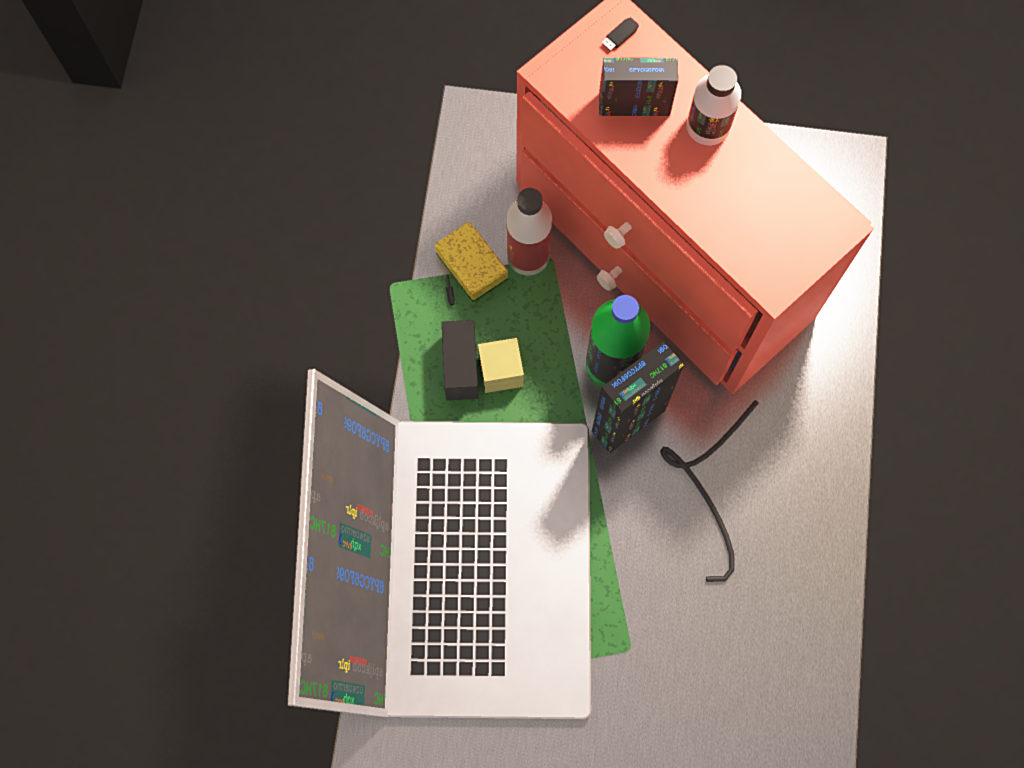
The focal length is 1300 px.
[request] Which is further into the scene, the spot at (386, 350) or the block seen at (501, 365)?
[reply] the spot at (386, 350)
[request] Depth check: which is nearer the camera, the bottle seen at (616, 338) or the spot at (163, 176)?
[reply] the bottle seen at (616, 338)
[request] Report the depth value at the box seen at (459, 360). Use meters.
[reply] 1.60 m
[request] From the viewpoint of this shot, is the spot at (721, 251) under 0.9 m away? Answer yes or no.
[reply] no
[request] Which of the spot at (378, 451) or the spot at (160, 127) is the shorter distance from the camera?
[reply] the spot at (378, 451)
